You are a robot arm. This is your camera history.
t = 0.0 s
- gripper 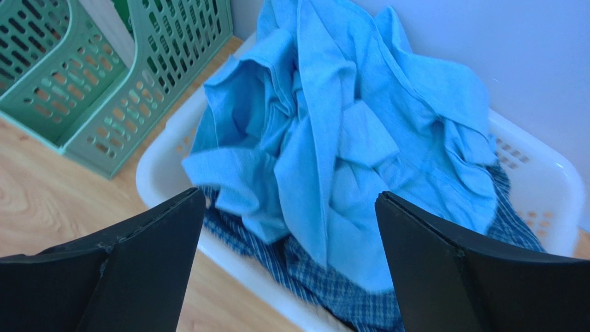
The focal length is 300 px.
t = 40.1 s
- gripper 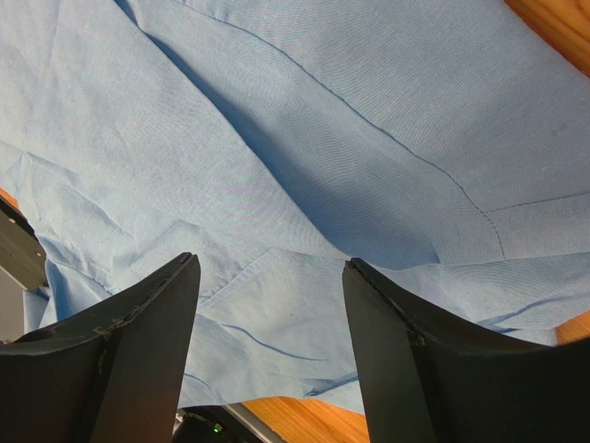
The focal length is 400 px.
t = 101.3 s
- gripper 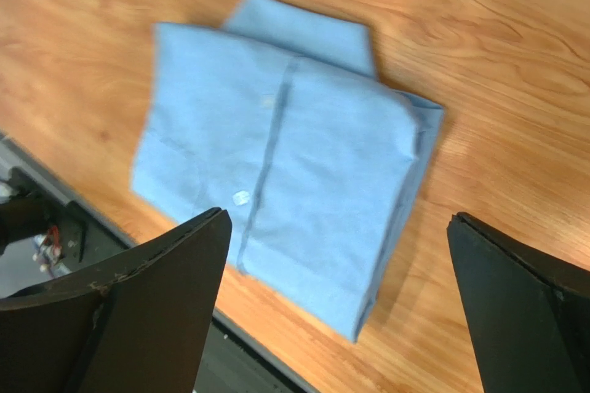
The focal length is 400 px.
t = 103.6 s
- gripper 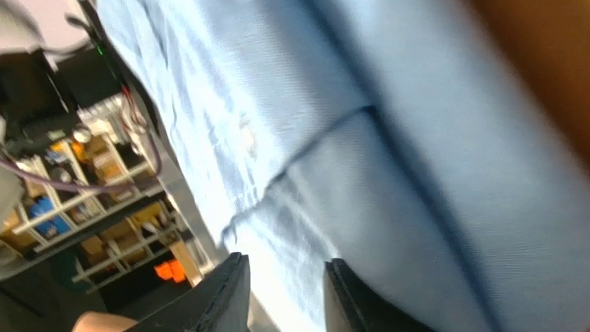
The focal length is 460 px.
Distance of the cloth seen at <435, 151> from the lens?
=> 3.8 inches
